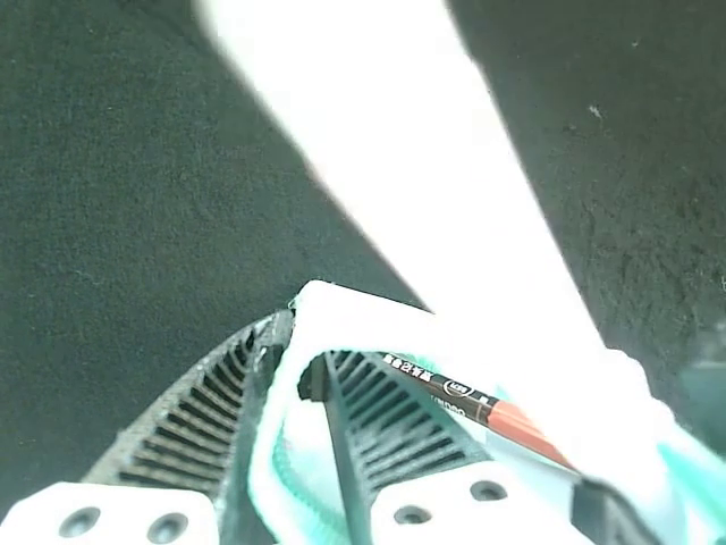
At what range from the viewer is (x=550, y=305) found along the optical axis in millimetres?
212

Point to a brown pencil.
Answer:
[454, 400]

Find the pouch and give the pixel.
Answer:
[281,483]
